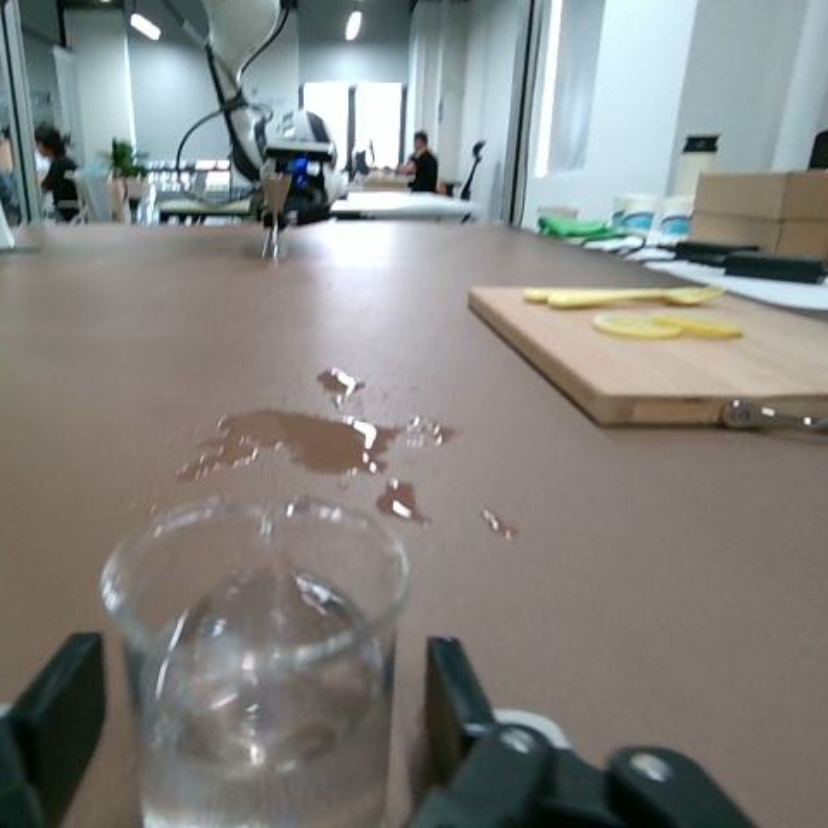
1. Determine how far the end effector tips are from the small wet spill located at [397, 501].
10.9cm
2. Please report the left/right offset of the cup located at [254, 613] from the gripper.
0.3cm left
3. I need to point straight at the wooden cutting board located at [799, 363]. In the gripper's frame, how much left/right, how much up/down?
29.7cm right / 6.5cm up
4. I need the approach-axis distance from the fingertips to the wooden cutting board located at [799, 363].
23.0cm
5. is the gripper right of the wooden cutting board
no
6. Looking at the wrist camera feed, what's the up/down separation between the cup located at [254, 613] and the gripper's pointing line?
1.7cm up
